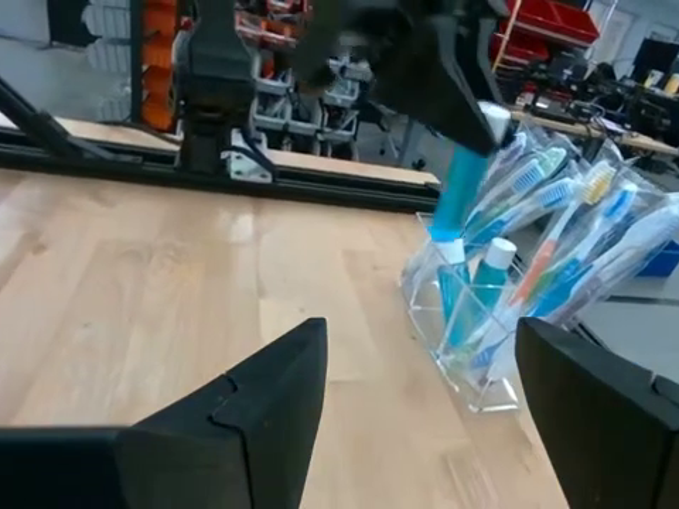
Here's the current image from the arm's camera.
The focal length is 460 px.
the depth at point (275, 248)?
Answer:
48.9 cm
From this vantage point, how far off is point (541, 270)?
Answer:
33.7 cm
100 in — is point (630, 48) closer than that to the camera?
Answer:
Nope
